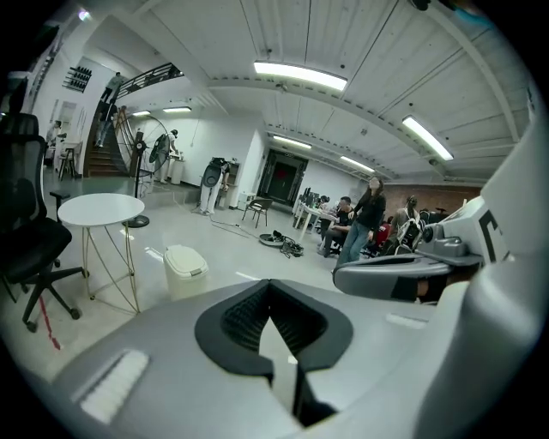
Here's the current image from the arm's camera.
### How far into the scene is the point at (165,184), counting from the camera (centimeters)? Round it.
276 cm

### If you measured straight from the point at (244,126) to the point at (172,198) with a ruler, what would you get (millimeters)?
2648 mm

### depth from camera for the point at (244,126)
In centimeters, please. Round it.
312 cm

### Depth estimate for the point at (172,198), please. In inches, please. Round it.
94 in

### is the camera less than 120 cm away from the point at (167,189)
no

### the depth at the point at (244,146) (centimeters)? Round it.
323 cm

